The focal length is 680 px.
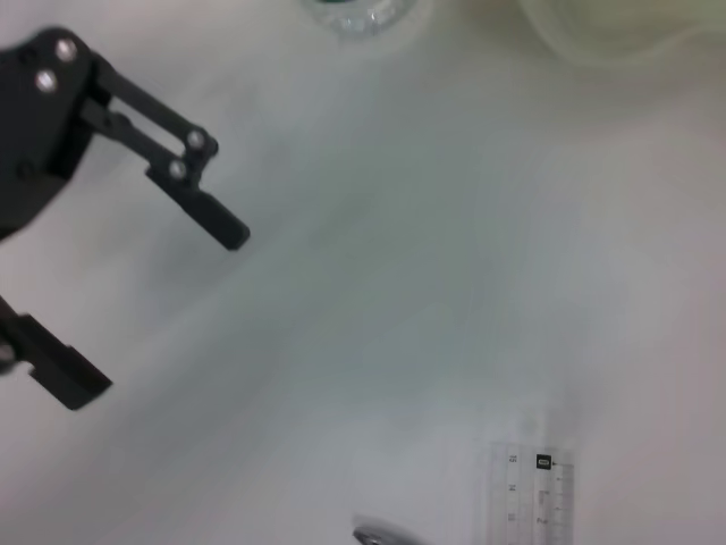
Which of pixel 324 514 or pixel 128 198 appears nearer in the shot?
pixel 324 514

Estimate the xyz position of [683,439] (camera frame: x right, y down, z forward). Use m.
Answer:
(0.111, 0.059, 0.247)

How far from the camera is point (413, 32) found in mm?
316

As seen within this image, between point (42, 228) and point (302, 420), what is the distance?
0.553 ft

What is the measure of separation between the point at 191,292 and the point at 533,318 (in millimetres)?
152

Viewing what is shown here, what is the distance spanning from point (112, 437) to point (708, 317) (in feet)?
0.817

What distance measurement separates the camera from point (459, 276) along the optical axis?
0.283 metres

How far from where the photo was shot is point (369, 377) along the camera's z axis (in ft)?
0.923

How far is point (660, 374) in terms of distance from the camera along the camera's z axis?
254mm

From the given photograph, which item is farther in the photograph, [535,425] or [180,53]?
[180,53]

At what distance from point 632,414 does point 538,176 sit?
0.101 meters

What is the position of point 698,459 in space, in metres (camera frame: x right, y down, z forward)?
(0.115, 0.065, 0.244)

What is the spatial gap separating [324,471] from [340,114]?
0.518ft

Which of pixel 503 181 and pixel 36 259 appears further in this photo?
pixel 36 259

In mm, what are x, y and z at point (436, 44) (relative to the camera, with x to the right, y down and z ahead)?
(30, -103, 312)

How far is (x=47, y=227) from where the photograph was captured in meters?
0.343

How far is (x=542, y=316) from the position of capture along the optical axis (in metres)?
0.270

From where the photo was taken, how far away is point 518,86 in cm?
29.6

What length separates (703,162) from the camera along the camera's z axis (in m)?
0.269

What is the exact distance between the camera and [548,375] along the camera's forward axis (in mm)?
264

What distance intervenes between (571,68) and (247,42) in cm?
15.5
